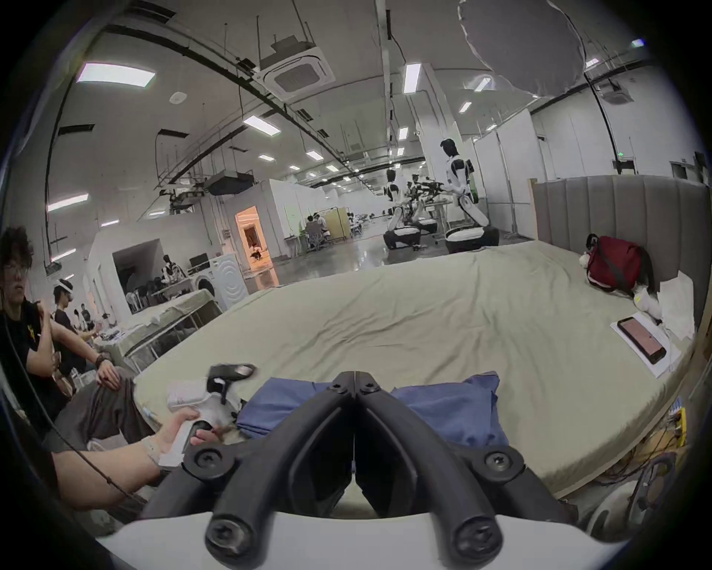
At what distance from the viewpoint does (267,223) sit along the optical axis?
7033 mm

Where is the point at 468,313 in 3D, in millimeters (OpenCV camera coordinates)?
(307, 77, 522)

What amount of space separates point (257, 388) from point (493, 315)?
2.028 ft

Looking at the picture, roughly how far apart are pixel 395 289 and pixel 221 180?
7.117 meters

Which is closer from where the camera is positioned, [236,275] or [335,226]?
[236,275]

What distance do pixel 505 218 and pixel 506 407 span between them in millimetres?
3852

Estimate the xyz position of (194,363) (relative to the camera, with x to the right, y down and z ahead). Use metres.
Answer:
(-0.619, 0.299, 0.617)

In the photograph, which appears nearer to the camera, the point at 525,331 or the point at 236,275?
the point at 525,331

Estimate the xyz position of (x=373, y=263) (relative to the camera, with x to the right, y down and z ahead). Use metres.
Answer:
(0.295, -0.363, 3.474)

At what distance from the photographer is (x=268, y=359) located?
0.552 meters

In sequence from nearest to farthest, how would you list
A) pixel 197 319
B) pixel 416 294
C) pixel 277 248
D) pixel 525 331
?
pixel 525 331 → pixel 416 294 → pixel 197 319 → pixel 277 248

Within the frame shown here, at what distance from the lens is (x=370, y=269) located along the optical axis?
48.86 inches

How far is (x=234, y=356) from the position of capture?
2.004 feet

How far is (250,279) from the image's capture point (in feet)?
17.516

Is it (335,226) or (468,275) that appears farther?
(335,226)

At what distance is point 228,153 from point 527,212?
9537 millimetres

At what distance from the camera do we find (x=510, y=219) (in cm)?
282.6

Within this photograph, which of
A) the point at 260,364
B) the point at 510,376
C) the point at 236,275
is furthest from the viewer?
the point at 236,275

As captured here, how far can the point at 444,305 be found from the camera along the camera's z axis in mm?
598

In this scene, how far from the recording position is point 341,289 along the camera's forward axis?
1.016 metres

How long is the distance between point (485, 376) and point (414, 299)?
0.420 m

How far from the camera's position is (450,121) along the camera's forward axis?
4.389m

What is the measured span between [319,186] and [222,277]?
682.4cm
